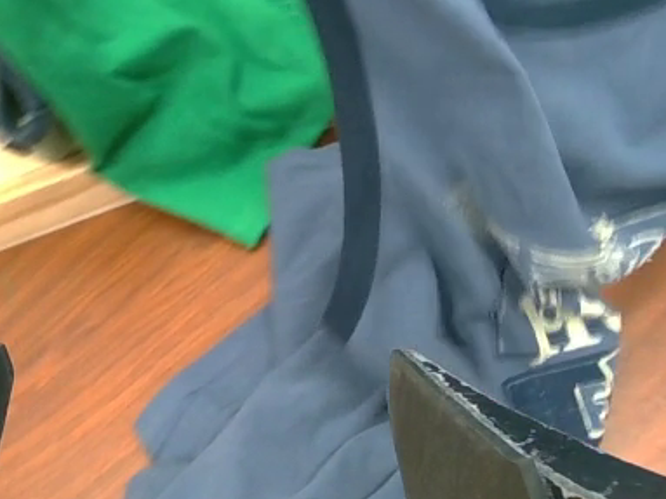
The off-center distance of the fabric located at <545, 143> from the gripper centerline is 132 millimetres right.
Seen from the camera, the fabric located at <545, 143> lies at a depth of 267 millimetres.
